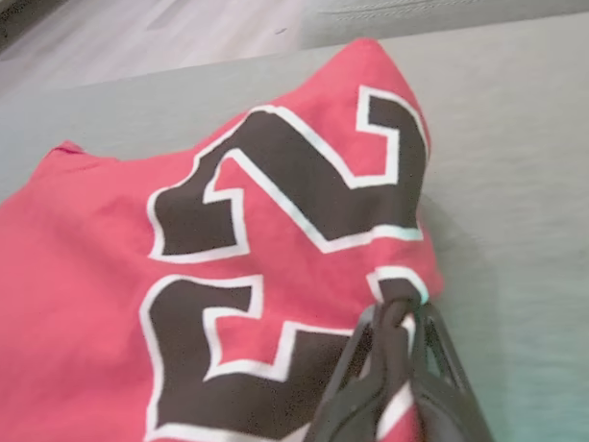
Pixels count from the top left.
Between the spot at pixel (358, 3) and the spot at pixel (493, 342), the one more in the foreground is the spot at pixel (493, 342).
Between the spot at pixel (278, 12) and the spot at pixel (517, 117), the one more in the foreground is the spot at pixel (517, 117).
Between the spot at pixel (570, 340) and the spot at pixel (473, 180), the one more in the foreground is the spot at pixel (570, 340).
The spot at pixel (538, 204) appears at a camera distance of 14.1 cm.
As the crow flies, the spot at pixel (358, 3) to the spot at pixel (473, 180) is 32.4 cm.
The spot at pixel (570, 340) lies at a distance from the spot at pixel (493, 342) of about 1.9 cm.
